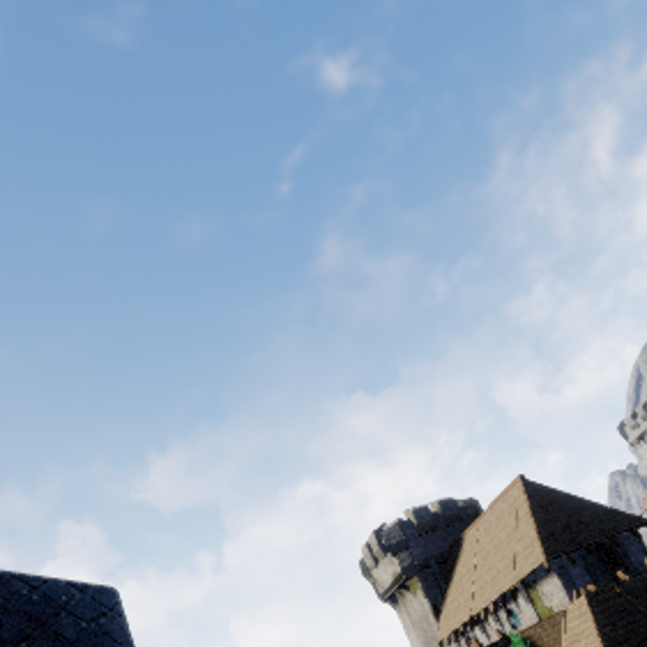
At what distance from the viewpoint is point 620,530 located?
3505 centimetres

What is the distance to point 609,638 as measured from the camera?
903 inches

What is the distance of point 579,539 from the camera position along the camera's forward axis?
113 feet

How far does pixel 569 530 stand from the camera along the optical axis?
35278 millimetres

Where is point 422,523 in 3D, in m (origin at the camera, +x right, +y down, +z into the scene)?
(6.96, 14.06, 48.96)

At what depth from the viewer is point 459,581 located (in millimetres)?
44551

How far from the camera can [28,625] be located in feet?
16.2

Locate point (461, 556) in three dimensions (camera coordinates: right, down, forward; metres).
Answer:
(9.11, 15.36, 45.70)

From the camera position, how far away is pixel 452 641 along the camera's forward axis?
42.5 meters

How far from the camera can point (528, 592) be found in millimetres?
35664

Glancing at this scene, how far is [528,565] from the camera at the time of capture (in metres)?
34.8
